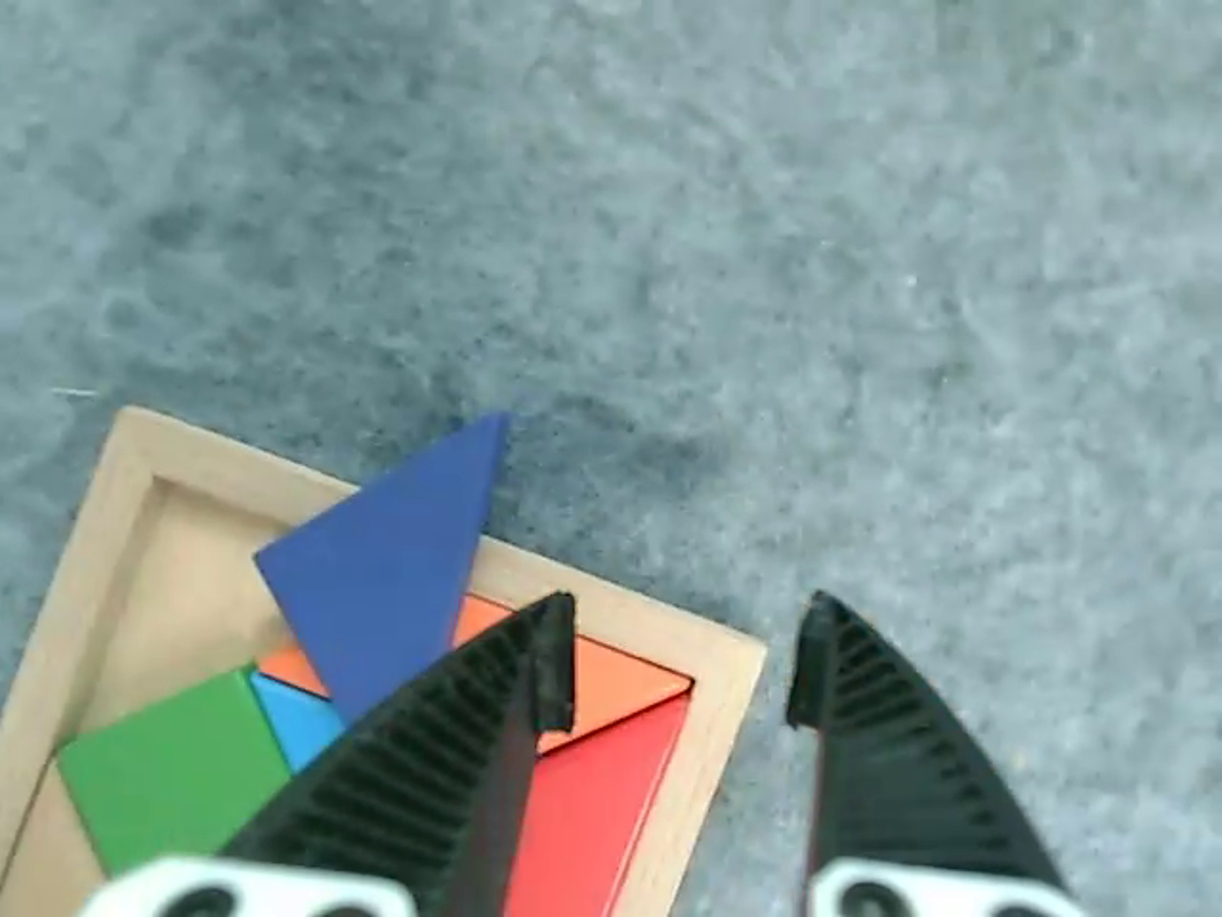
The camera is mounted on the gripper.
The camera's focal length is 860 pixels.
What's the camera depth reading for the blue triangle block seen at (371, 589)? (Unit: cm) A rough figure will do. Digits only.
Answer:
14
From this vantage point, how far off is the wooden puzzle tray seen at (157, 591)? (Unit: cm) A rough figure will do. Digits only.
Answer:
15
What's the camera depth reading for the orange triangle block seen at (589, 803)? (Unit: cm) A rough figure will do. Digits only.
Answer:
15
